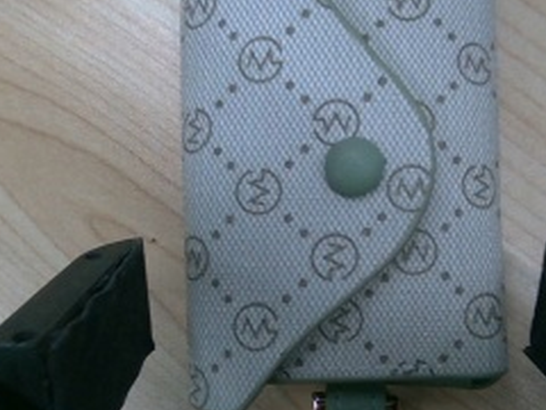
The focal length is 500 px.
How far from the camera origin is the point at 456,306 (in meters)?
0.09

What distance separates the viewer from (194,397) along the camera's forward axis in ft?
0.30

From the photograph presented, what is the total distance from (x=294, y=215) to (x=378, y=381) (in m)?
0.04

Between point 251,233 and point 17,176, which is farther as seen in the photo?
point 17,176

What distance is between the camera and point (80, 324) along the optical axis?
0.07 metres

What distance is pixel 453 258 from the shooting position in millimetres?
89

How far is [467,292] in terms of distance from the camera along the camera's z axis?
0.09 metres

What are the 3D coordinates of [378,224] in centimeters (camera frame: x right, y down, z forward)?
(1.9, 0.3, 8.6)

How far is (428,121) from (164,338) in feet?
0.25

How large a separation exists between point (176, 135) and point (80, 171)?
0.080ft

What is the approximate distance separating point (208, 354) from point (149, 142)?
54 millimetres

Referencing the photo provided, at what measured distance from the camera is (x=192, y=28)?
3.89 inches

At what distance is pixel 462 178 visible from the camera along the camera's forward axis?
9.1 centimetres

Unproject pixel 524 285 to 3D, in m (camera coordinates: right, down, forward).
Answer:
(0.057, 0.018, 0.108)

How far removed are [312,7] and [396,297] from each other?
5.5 centimetres

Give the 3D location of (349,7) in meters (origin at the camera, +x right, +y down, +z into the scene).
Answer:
(0.015, -0.038, 0.097)

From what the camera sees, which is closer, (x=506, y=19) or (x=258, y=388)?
(x=258, y=388)

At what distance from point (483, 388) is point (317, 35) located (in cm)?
7.8

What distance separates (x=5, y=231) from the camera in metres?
0.12

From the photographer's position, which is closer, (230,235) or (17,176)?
(230,235)

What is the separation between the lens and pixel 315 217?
8.8 centimetres
